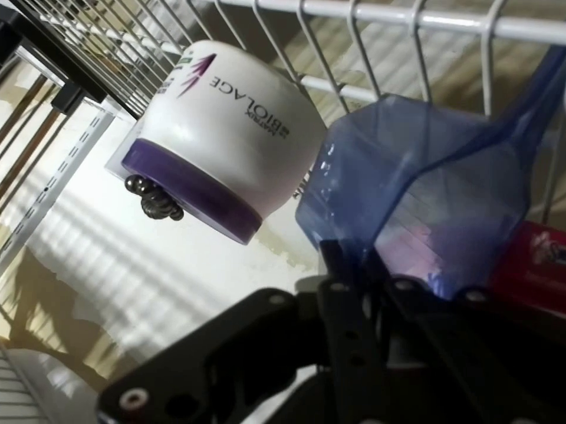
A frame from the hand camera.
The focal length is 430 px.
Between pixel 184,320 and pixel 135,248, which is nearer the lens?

pixel 184,320

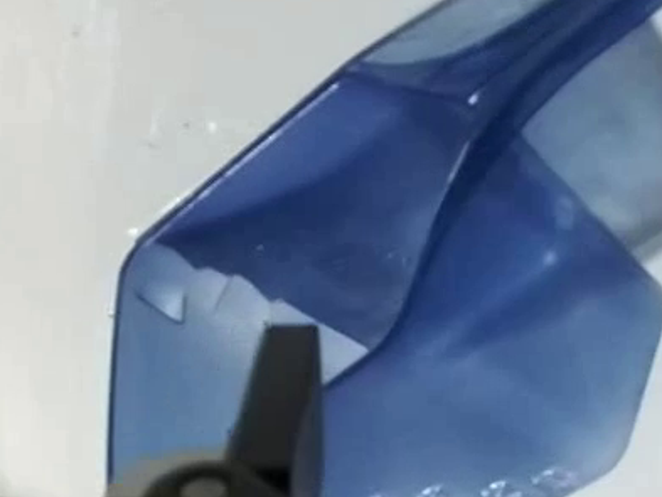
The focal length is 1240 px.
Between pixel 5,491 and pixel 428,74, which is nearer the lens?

pixel 428,74

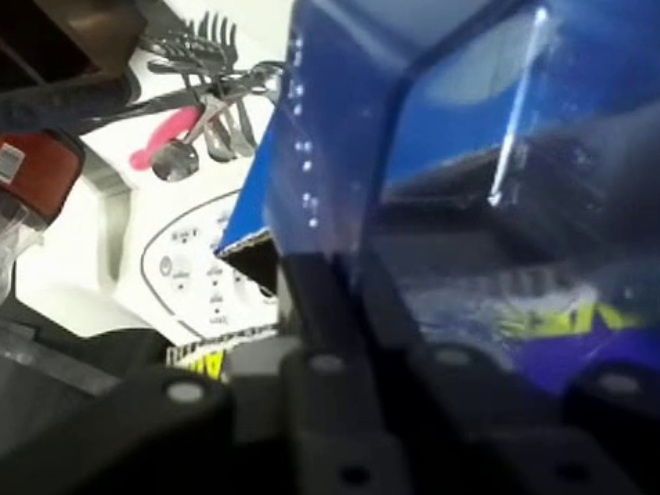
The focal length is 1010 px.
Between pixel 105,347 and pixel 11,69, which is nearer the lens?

pixel 11,69

